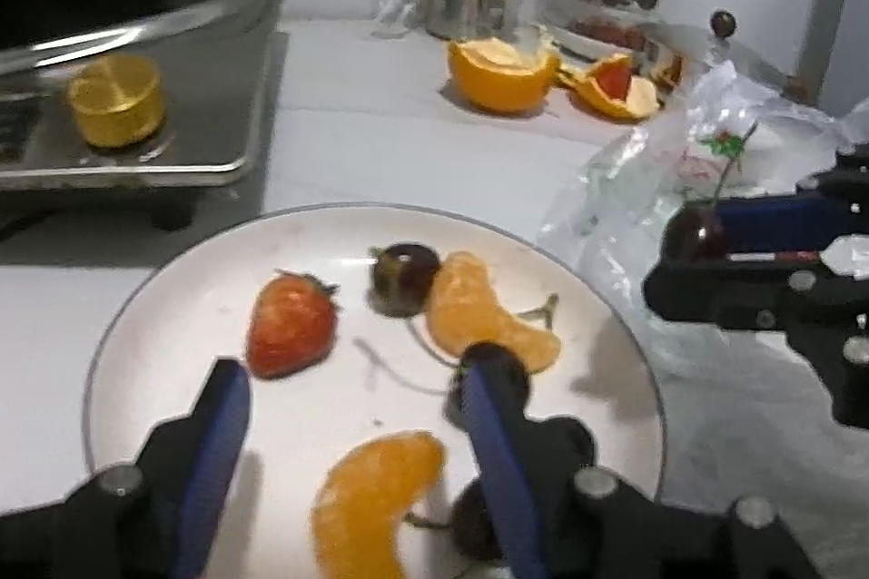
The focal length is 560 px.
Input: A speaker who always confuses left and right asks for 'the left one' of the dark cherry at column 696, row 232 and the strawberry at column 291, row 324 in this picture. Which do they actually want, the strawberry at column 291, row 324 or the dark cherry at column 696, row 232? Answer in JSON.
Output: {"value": "the dark cherry"}
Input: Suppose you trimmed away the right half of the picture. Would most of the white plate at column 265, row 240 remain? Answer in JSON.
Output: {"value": "yes"}
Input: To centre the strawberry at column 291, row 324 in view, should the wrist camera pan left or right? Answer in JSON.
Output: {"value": "left"}
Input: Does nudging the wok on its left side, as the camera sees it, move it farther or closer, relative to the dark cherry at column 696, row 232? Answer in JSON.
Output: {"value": "closer"}
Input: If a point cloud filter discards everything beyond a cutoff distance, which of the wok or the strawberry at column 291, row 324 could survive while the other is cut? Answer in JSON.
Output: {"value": "the strawberry"}
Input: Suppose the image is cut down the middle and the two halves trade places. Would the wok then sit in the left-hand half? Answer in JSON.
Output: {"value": "no"}
